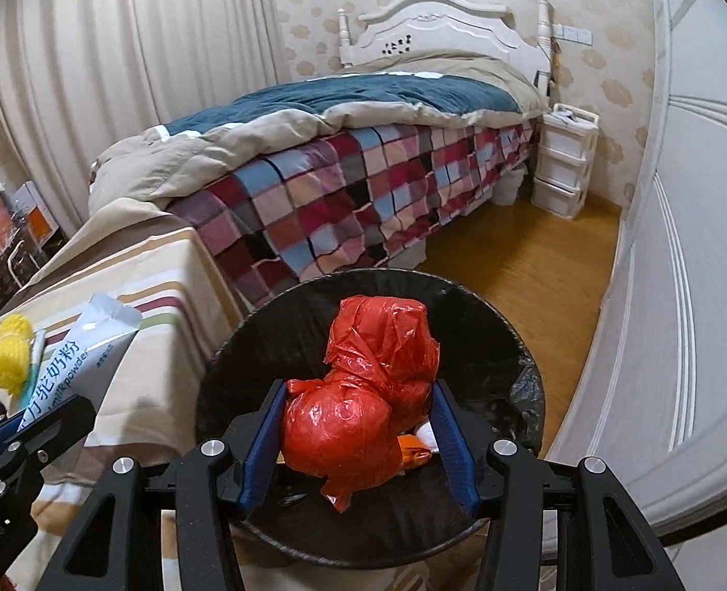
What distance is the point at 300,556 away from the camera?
0.134 metres

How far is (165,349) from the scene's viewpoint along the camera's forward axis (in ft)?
0.576

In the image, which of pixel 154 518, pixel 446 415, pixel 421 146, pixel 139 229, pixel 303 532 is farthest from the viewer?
pixel 421 146

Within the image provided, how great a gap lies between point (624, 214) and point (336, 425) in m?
2.061

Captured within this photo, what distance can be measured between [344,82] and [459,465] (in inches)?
60.02

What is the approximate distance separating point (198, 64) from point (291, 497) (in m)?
2.322

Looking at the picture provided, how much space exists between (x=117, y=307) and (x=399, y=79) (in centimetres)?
132.1

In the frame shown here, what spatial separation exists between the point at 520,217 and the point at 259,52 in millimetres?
2081

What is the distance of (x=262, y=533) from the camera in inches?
5.79

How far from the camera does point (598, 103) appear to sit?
3.756 feet

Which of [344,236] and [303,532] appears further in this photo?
[344,236]

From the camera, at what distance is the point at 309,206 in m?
0.573

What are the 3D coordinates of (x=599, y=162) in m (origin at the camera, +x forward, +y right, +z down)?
(1.336, 1.352, -0.781)

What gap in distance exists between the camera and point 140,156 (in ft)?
1.591

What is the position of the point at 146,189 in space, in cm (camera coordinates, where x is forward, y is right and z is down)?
(37.1, -31.9, -16.0)

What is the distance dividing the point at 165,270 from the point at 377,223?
0.550 metres

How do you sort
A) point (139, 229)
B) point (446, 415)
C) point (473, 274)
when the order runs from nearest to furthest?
point (446, 415) → point (139, 229) → point (473, 274)

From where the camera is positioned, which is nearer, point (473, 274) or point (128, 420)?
point (128, 420)

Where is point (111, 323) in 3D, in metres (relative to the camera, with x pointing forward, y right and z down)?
(0.117, -0.121, 0.012)

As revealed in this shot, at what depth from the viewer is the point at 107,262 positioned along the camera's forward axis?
10.91 inches

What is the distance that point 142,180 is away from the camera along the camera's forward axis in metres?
0.373

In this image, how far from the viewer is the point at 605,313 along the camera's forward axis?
2.676 feet
